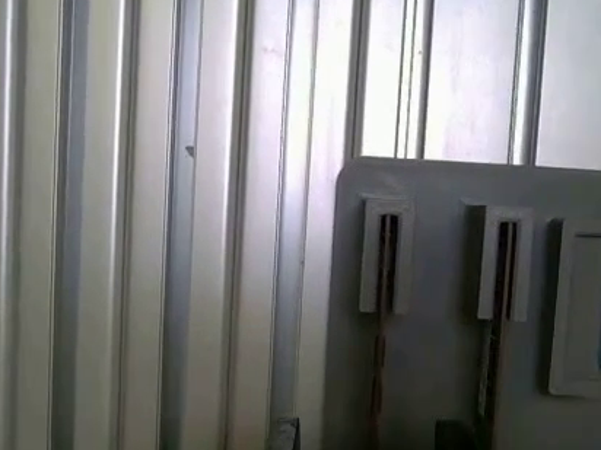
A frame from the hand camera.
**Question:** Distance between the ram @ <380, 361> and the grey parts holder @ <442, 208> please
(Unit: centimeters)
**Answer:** roughly 5.5 cm

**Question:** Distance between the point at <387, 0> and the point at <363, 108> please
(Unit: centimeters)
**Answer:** roughly 3.7 cm

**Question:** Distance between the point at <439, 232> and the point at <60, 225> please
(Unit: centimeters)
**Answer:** roughly 13.2 cm

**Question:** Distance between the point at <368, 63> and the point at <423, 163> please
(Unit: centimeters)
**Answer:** roughly 4.0 cm

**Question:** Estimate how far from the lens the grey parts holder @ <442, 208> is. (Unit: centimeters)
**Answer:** The depth is 19.1 cm.

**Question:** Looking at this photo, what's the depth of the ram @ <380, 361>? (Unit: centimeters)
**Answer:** Maybe 19.0 cm.

